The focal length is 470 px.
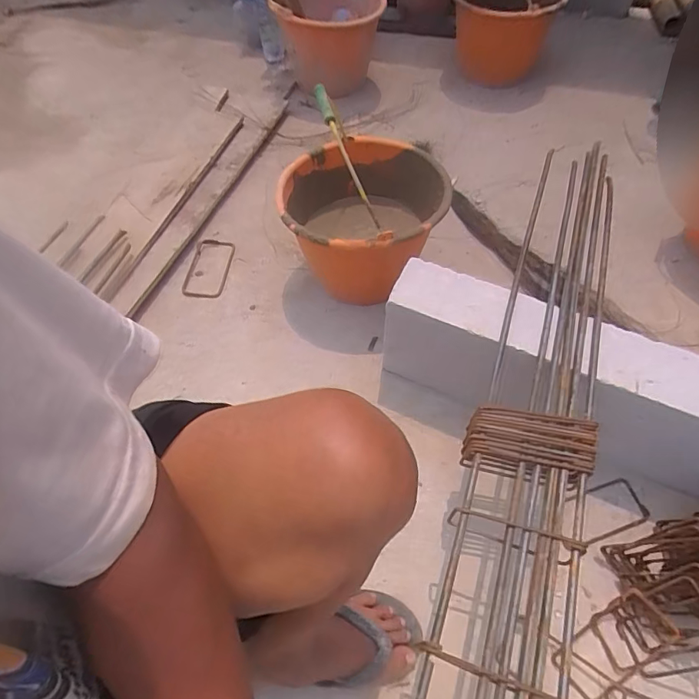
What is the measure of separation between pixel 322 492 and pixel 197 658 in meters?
0.118

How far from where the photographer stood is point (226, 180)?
1.289 metres

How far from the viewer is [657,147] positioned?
1282mm

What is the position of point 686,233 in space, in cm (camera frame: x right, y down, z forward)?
(83.6, -28.9, 117.2)

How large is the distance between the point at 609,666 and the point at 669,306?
726mm

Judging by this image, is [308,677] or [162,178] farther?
[162,178]

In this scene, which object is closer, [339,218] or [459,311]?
[459,311]

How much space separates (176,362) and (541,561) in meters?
0.766

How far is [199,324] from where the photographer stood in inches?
39.63

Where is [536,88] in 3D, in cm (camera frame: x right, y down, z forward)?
(60.6, -84.5, 153.1)

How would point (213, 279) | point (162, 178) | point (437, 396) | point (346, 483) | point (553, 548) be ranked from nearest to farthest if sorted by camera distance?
point (346, 483) < point (553, 548) < point (437, 396) < point (213, 279) < point (162, 178)

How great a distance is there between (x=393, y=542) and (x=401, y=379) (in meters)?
0.299

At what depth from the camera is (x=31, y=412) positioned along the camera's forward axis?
0.658 feet

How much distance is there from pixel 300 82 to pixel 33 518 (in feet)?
5.762

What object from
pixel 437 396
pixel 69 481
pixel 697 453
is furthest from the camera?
pixel 437 396

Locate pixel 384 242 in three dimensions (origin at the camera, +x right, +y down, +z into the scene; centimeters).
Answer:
(6.0, -18.3, 80.7)

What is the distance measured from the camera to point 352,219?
1.073 metres

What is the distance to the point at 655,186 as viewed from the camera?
4.041 feet

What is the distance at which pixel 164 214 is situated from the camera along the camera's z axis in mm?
1204

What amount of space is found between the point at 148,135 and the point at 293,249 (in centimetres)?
67.0

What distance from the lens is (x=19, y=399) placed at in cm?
19.5

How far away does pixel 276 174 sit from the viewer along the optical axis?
1.359 metres

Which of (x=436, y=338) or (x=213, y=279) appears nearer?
(x=436, y=338)
